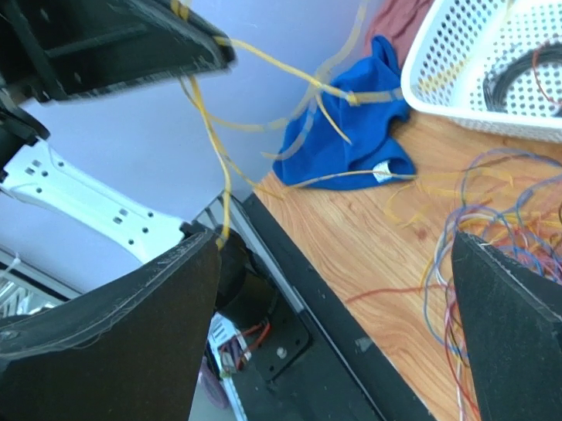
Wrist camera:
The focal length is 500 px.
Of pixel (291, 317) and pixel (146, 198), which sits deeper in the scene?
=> pixel (146, 198)
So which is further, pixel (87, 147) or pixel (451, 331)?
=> Pixel (87, 147), it's more distant.
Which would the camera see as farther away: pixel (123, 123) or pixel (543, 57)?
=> Pixel (123, 123), it's more distant.
